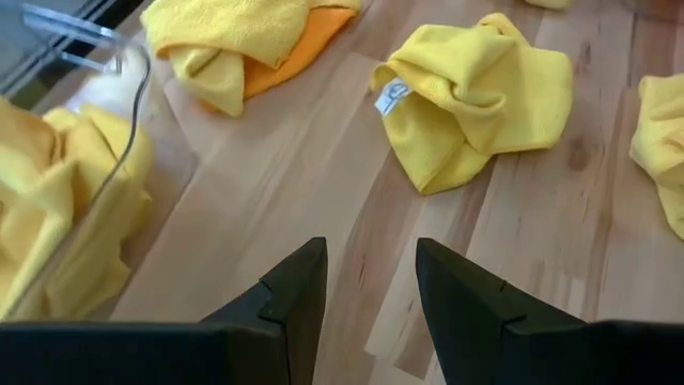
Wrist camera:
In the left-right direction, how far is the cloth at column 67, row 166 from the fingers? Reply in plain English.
16.5 centimeters left, approximately.
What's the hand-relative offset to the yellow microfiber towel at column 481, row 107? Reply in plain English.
That's 9.5 centimeters right, 2.8 centimeters up and 17.7 centimeters forward.
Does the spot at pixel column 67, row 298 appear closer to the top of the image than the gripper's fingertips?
No.
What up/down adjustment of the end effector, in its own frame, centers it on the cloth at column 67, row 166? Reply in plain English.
Jog 0.5 centimeters up.
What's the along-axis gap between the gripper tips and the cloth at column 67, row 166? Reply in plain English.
8.9 centimeters.
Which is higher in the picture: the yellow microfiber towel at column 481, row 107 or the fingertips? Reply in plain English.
The yellow microfiber towel at column 481, row 107 is higher in the picture.
